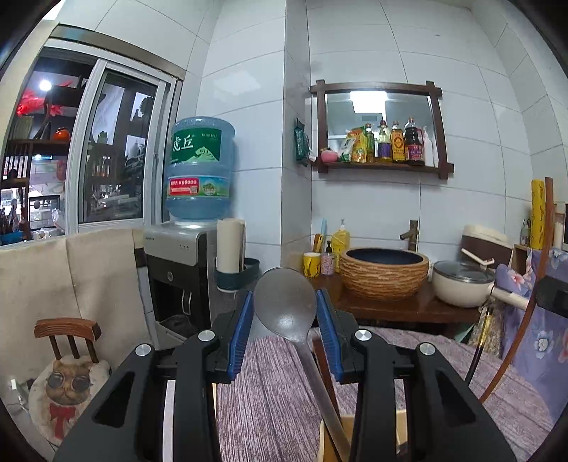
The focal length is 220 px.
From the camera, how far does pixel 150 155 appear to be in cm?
76.4

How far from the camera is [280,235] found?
0.826 meters

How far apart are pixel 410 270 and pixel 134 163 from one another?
117.1 centimetres

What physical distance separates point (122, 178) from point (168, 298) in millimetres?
540

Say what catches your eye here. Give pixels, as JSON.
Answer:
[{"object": "water dispenser", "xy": [185, 263]}, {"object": "cat cushion", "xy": [67, 373]}, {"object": "stick", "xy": [543, 256]}]

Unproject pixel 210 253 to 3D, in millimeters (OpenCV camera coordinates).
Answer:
(-239, 48, 675)

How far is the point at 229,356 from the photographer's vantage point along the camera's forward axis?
7.0 centimetres

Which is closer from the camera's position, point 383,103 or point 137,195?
point 137,195

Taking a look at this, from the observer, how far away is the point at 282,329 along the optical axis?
0.112 m

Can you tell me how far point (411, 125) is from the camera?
826mm

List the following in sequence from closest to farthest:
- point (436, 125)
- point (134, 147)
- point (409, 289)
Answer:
point (409, 289) < point (134, 147) < point (436, 125)

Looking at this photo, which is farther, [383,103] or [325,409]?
[383,103]

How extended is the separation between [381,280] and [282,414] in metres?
0.542

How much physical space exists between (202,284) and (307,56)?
4.663 feet

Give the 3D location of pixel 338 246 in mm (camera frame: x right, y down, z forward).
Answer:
(268, 38, 1057)

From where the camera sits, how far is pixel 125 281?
670 mm

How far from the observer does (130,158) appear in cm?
72.2

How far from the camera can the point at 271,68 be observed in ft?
2.447
